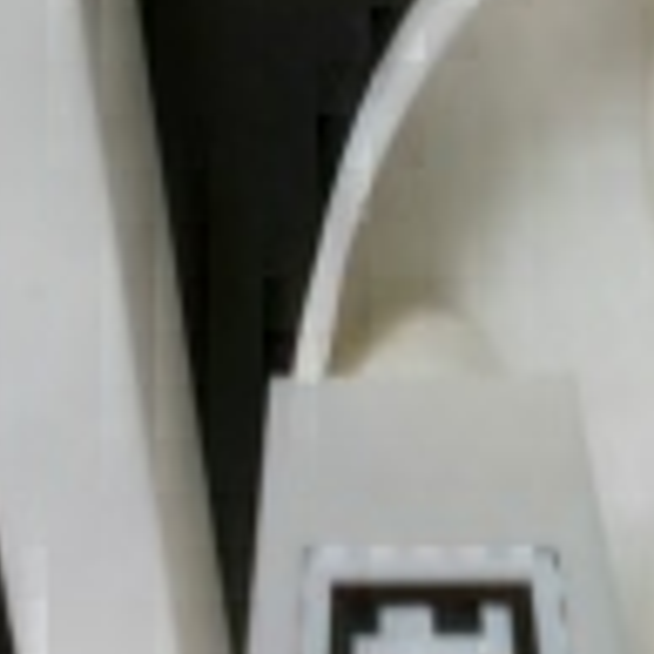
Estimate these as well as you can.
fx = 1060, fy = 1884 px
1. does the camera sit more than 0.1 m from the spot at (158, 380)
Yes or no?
yes
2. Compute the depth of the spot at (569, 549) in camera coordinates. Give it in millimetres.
98 mm
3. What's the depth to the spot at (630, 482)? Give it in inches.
6.1 in
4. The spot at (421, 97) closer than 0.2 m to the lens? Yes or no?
yes
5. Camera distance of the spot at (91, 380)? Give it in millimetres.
133 mm
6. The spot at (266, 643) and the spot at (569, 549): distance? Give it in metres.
0.029 m
